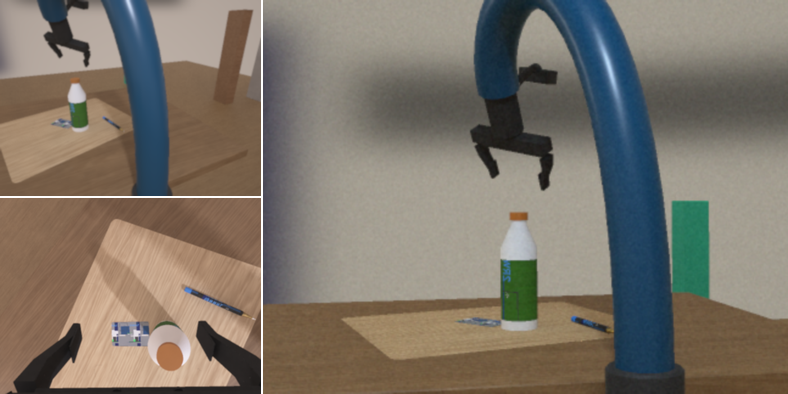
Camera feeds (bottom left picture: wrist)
<question>What lateral and vertical jog brings the TCP onto the line toward the bottle? [centimeters] No need to be exact.</question>
<answer>right by 4 centimeters and down by 5 centimeters</answer>
<question>How close are the fingertips to the card, distance-wise? [centimeters] No need to be exact.</question>
<answer>25 centimeters</answer>
<question>whats the distance to the pen from the gripper fingers
[centimeters] No need to be exact.</question>
<answer>27 centimeters</answer>
